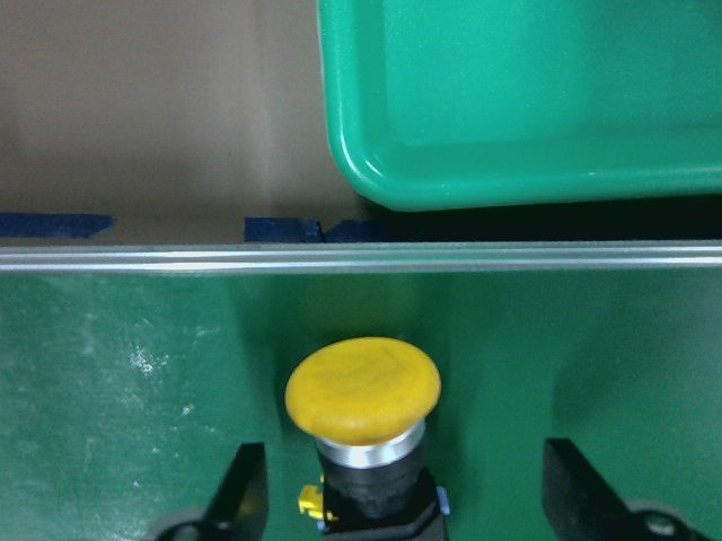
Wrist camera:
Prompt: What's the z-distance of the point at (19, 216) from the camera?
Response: approximately 20.5 cm

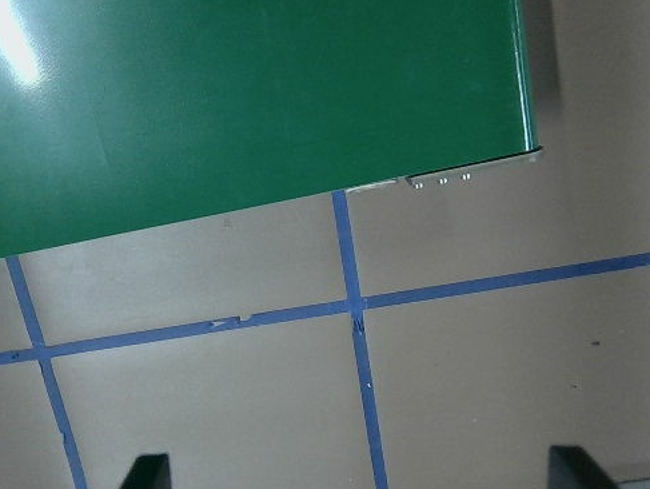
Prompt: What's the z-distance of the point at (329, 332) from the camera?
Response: approximately 47.4 cm

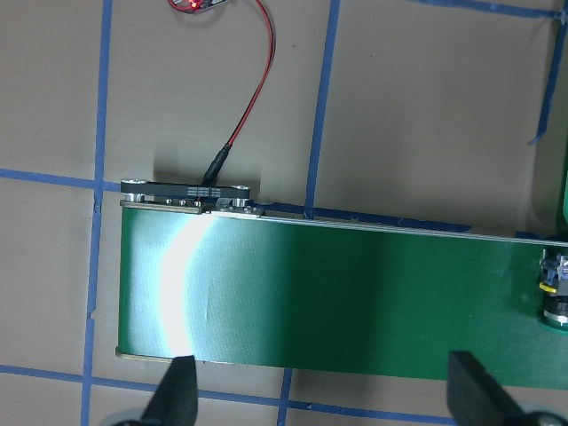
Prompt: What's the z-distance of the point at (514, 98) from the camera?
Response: approximately 45.0 cm

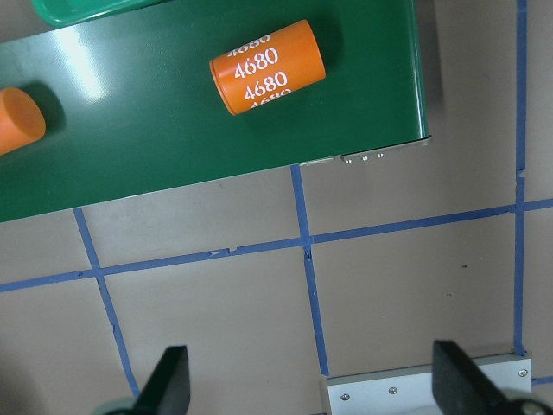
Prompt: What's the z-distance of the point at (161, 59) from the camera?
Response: approximately 33.7 cm

